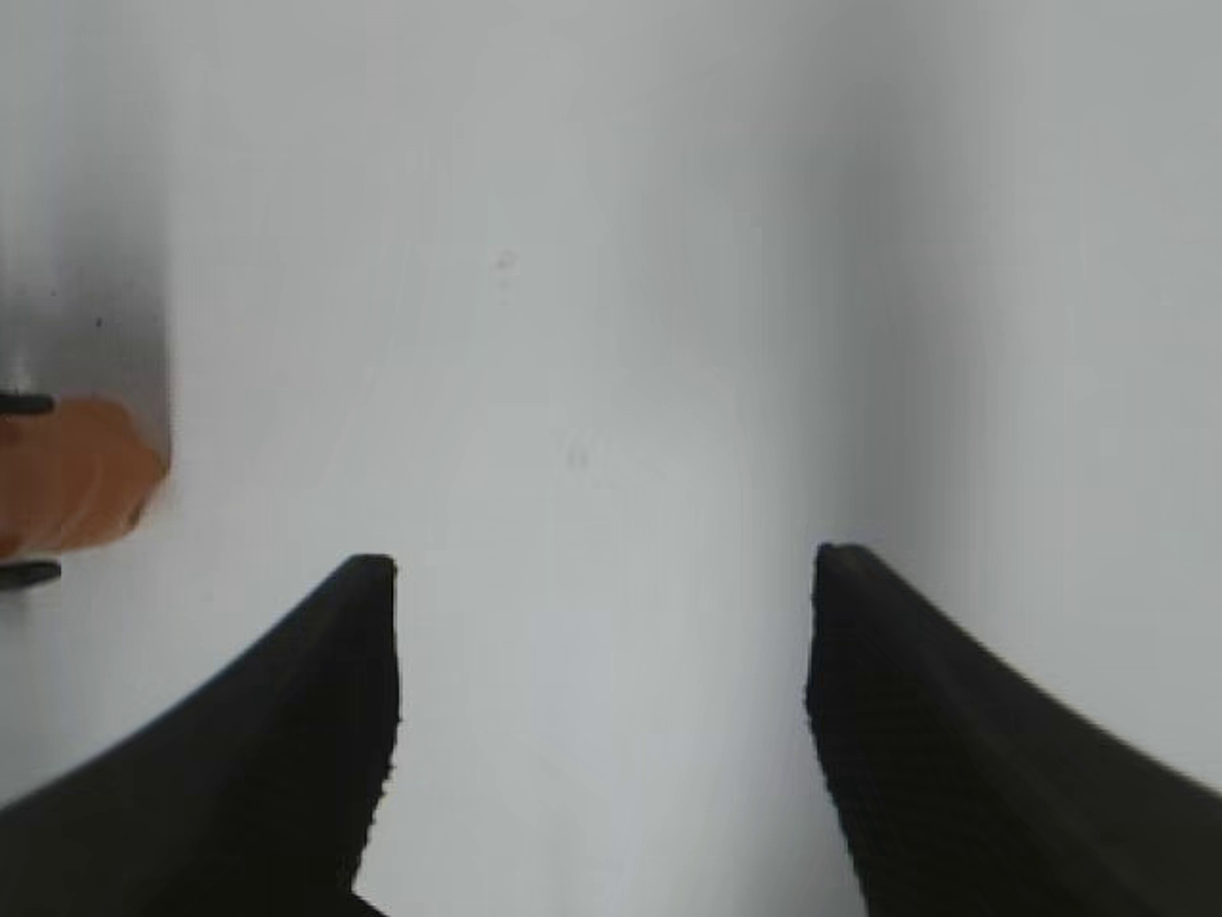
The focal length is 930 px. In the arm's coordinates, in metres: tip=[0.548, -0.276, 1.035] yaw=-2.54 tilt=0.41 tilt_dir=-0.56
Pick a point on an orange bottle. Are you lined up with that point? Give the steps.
Orange bottle: at (67, 476)
Going straight down, the gripper lands at: (702, 453)
Gap right in the picture ≈ -0.227 m
Gap up in the picture ≈ -0.004 m
Picture right, in the arm's axes = (cos(yaw), sin(yaw)) = (cos(-2.54), sin(-2.54)) = (-0.824, -0.566)
Picture up, in the arm's axes = (-sin(yaw), cos(yaw)) = (0.566, -0.824)
Move = gap right · picture right + gap up · picture up = -0.227 · (-0.824, -0.566) + (-0.004) · (0.566, -0.824) = (0.185, 0.132) m
Goal = tip + move = (0.548, -0.276) + (0.185, 0.132) = (0.733, -0.144) m
Length of the move = √(0.185² + 0.132²) = 0.227 m
Lined up (within 0.02 m)? 0.227 ≥ 0.02, so no
